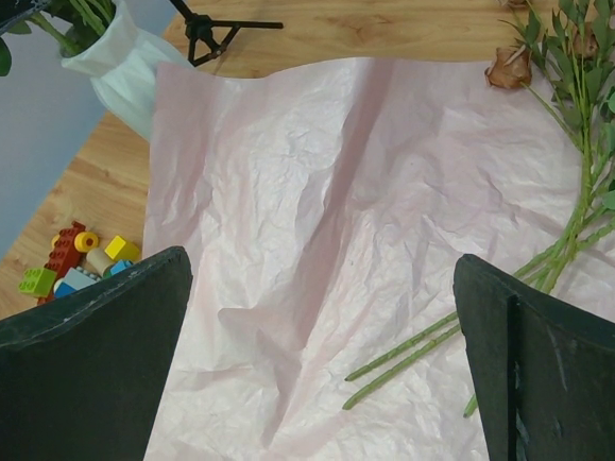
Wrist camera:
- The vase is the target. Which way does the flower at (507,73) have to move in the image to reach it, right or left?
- left
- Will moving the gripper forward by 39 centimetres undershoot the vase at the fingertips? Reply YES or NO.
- NO
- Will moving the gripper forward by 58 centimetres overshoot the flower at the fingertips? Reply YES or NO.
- YES
